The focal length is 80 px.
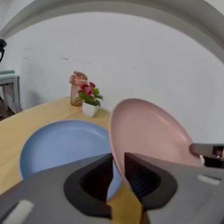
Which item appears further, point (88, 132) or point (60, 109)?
point (60, 109)

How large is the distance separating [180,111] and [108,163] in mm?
506

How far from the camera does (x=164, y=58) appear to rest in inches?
13.57

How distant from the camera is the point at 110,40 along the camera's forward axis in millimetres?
379

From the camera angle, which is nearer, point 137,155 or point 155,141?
point 137,155

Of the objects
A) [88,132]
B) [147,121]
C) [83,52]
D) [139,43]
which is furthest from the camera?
[83,52]

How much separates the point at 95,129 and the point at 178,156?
10.07 inches

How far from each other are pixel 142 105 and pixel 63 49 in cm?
62.6

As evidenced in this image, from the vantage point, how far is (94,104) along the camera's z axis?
1.268ft

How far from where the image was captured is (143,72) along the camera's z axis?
39.6 cm

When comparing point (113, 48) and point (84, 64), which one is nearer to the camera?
point (113, 48)

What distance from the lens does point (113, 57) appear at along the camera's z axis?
408 millimetres

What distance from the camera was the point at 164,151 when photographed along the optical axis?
6.61 inches

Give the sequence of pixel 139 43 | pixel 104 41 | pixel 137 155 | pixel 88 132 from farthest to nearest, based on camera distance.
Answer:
pixel 104 41 > pixel 139 43 > pixel 88 132 > pixel 137 155

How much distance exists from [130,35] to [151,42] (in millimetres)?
118

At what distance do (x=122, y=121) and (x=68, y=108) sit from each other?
0.346 metres

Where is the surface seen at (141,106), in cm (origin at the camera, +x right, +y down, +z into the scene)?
(7.3, -1.4, 20.4)

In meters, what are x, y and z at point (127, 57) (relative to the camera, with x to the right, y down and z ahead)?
(0.080, -0.287, 0.389)

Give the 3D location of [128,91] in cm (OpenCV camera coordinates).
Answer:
(8.8, -11.0, 44.7)

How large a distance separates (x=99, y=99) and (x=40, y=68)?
605 mm

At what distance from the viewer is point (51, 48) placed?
0.470 m

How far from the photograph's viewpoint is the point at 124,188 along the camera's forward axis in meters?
0.163

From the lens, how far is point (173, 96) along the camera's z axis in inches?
15.38
